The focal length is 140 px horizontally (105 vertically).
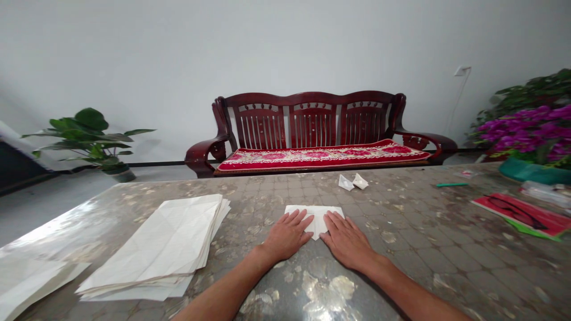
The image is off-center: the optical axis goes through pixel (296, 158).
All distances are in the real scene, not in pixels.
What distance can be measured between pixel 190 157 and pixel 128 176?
56.27 inches

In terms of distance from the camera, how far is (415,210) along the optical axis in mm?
451

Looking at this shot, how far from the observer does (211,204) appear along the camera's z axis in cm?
45.1

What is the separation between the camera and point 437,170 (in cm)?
68.3

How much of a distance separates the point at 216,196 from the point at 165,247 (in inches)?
7.34

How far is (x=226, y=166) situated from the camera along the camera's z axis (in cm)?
99.0

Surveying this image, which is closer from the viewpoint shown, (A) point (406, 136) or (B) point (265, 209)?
(B) point (265, 209)

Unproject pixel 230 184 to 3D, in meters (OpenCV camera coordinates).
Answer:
(-0.283, 0.148, 0.606)

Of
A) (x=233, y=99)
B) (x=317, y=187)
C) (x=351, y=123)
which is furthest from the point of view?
(x=351, y=123)

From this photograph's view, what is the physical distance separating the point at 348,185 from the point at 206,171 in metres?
0.88

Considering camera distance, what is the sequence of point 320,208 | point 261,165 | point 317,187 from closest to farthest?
point 320,208 → point 317,187 → point 261,165

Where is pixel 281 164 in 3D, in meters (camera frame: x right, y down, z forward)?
(-0.105, 0.060, 1.002)

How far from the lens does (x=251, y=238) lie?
36.8 cm

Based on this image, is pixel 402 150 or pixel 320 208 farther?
pixel 402 150

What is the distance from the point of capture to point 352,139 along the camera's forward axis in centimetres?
144.4

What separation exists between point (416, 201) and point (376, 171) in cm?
22.9

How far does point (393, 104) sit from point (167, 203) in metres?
1.80

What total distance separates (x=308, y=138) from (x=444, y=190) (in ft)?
3.48

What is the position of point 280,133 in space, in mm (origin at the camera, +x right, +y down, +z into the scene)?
(-157, -317, 1361)

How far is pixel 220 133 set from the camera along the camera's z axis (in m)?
1.28

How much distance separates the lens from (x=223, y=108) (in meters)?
1.21

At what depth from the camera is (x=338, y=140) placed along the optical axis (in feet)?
4.78

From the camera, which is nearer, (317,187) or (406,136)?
(317,187)
